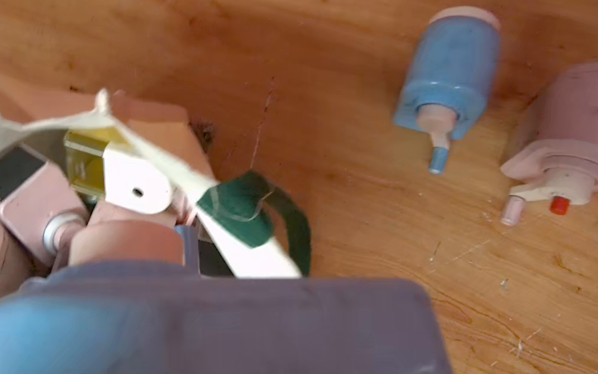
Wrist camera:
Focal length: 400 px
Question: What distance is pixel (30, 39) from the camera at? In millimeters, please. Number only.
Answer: 462

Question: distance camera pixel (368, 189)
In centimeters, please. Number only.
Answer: 37.9

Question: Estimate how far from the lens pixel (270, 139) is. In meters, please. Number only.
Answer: 0.399

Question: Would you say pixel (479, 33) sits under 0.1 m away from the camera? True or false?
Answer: False

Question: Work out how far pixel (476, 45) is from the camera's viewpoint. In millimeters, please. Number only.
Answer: 313

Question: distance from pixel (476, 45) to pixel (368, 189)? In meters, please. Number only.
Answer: 0.130

